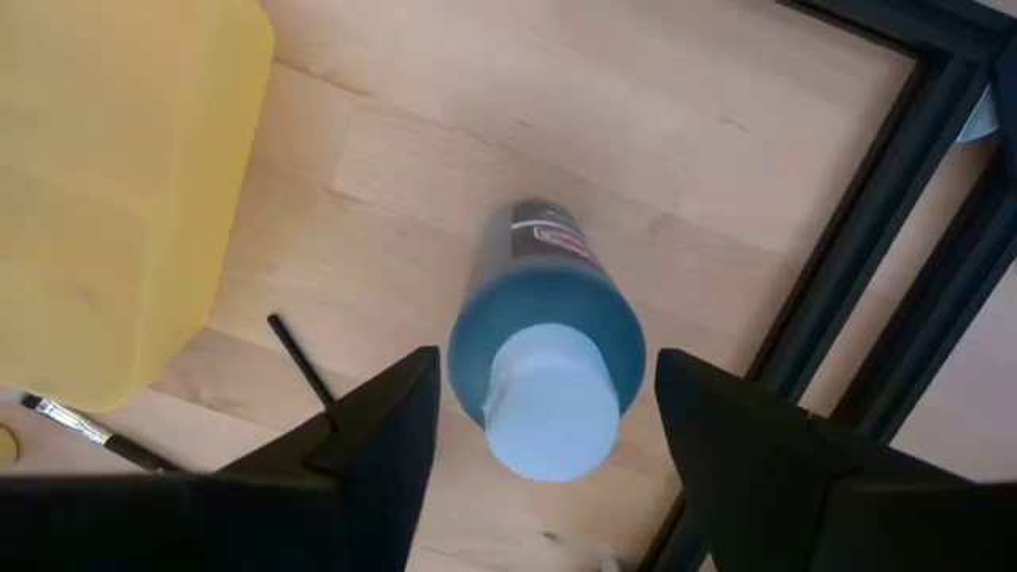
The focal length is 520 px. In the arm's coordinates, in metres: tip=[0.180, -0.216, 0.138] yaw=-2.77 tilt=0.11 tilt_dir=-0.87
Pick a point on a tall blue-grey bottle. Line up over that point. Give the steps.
Tall blue-grey bottle: at (545, 343)
Spot straight below the gripper: (556, 369)
Offset right in the picture ~ -0.002 m
Offset up in the picture ~ 0.007 m
Picture right, in the arm's axes = (cos(yaw), sin(yaw)) = (cos(-2.77), sin(-2.77)) = (-0.932, -0.363)
Picture up, in the arm's axes = (-sin(yaw), cos(yaw)) = (0.363, -0.932)
Move = offset right * picture right + offset up * picture up = -0.002 * (-0.932, -0.363) + 0.007 * (0.363, -0.932) = (0.004, -0.006) m
Goal = tip + move = (0.180, -0.216) + (0.004, -0.006) = (0.184, -0.222) m
Distance to move = sqrt(0.004**2 + (-0.006)**2) = 0.007 m
Already lined up (within 0.02 m)? 0.007 < 0.02, so yes
